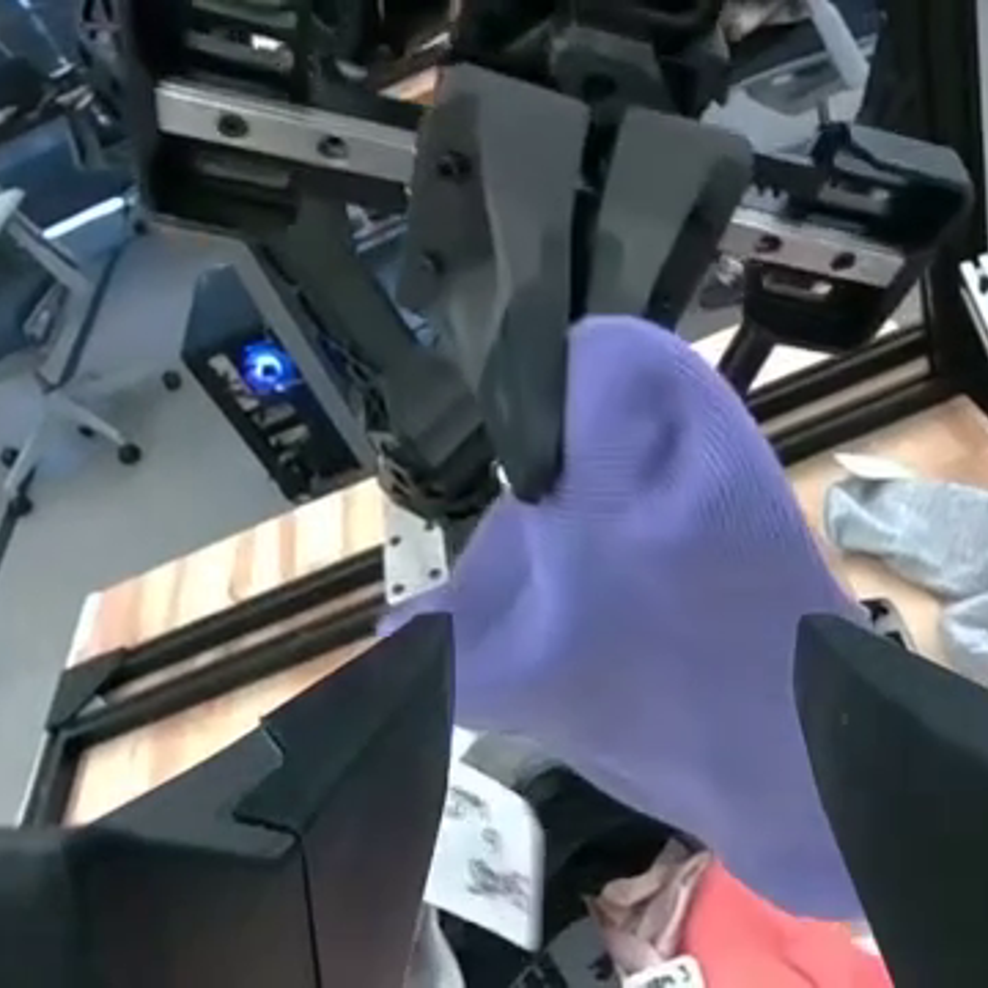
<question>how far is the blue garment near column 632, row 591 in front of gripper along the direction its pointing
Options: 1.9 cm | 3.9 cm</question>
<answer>3.9 cm</answer>
